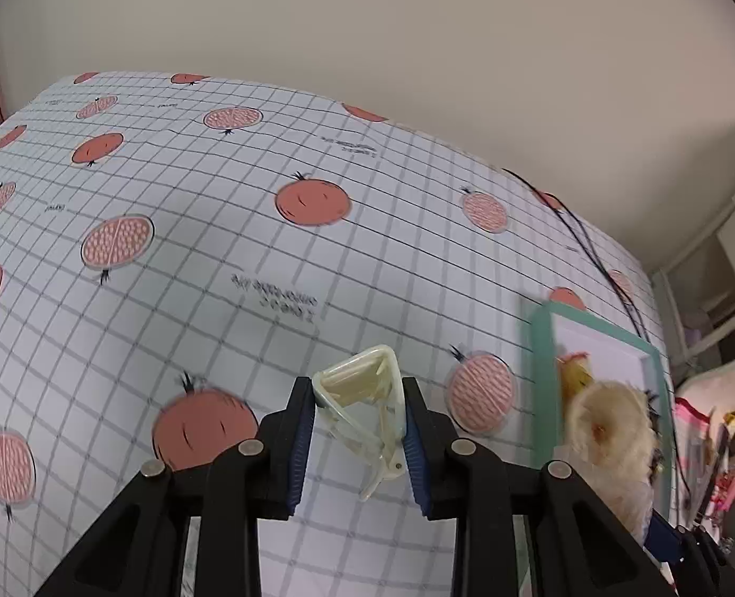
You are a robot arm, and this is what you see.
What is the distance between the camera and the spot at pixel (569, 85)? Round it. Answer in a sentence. The camera is separated from the spot at pixel (569, 85) by 32 cm.
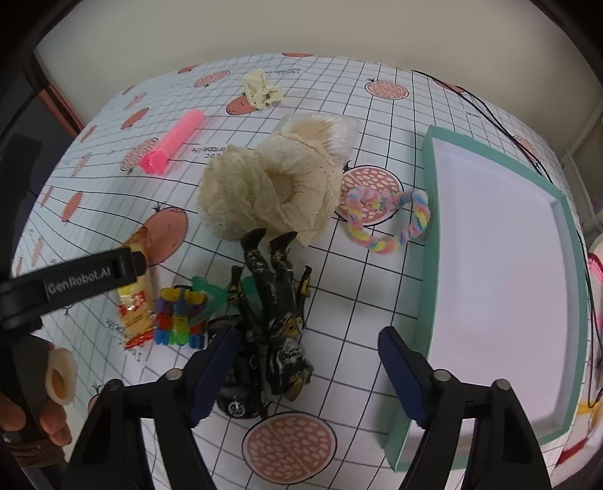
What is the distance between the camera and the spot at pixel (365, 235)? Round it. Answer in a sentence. The camera is separated from the spot at pixel (365, 235) by 16 cm.
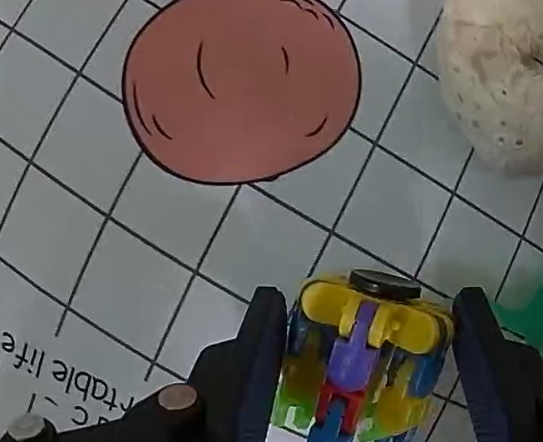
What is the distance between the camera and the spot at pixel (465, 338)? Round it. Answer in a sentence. The camera is separated from the spot at pixel (465, 338) by 10 cm.
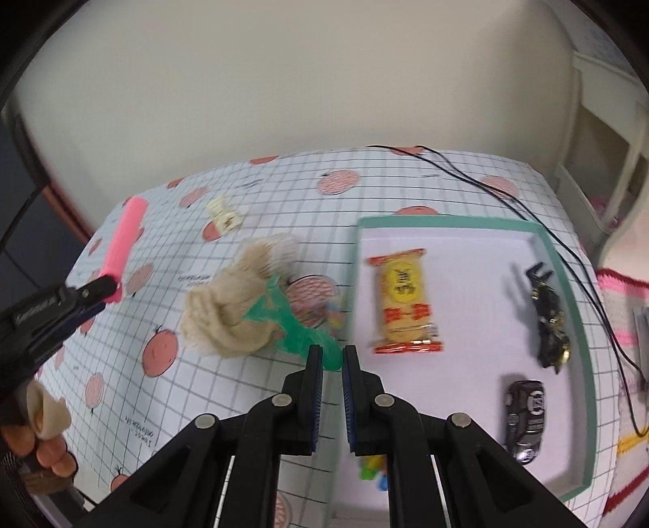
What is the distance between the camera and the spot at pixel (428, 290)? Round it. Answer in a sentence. The camera is separated from the spot at pixel (428, 290) by 23 cm.
